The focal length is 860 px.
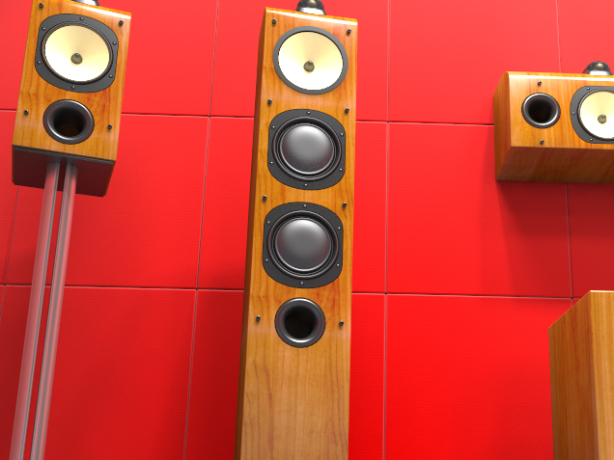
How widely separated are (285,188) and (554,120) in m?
0.79

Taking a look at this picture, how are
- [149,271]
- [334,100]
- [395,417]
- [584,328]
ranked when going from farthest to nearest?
1. [149,271]
2. [395,417]
3. [334,100]
4. [584,328]

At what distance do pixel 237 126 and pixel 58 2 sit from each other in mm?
647

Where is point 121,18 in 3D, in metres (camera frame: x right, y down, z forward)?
(-0.41, -0.46, 1.95)

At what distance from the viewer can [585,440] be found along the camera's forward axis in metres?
1.61

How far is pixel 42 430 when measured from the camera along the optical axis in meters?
1.69

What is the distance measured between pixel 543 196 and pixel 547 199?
2 centimetres

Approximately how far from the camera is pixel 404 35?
8.21ft

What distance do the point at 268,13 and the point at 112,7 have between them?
846 mm

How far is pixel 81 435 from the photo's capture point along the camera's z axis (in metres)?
2.18

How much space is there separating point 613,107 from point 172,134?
1191mm

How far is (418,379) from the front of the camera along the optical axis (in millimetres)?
2183

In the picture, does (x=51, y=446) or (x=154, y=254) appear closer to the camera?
(x=51, y=446)

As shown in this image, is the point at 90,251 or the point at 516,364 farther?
the point at 90,251

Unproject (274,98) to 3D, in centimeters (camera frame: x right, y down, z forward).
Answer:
(-7, -28, 183)

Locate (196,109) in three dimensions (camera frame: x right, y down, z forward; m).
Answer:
(-0.31, -0.34, 2.45)

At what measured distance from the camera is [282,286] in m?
1.70

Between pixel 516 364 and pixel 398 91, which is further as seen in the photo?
pixel 398 91

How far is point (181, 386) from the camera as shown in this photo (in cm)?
220

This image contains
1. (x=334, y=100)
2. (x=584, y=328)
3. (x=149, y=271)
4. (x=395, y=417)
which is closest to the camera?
(x=584, y=328)

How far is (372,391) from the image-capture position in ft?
7.15

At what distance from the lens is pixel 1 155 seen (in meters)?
2.43

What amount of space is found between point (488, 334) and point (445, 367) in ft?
0.48
